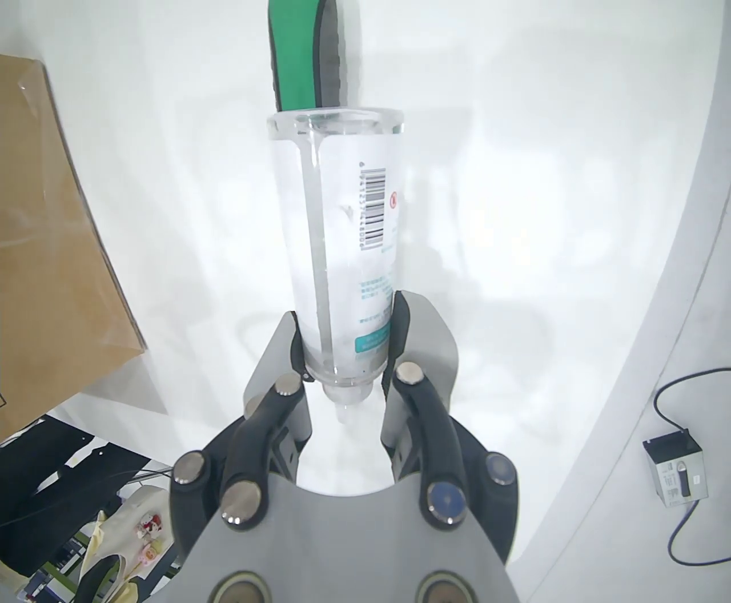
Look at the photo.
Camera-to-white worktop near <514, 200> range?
12.4 centimetres

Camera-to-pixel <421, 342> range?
9.5 centimetres

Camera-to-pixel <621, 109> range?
9.8 centimetres

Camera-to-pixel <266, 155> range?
14.7 centimetres

